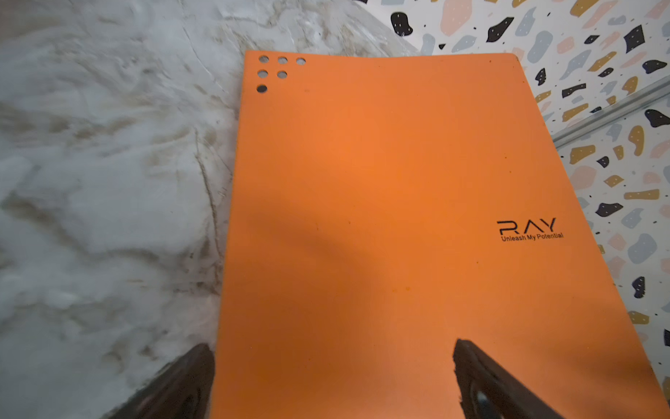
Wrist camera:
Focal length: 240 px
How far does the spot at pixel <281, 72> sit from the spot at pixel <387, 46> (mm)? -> 241 millimeters.
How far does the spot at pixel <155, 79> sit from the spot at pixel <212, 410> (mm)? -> 201 millimeters.
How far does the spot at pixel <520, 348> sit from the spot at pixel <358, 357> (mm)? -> 97 millimeters.
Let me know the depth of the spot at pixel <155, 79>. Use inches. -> 6.9 inches.
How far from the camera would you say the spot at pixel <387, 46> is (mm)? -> 375 millimeters.
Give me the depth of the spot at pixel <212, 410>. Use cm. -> 11.6 centimeters.
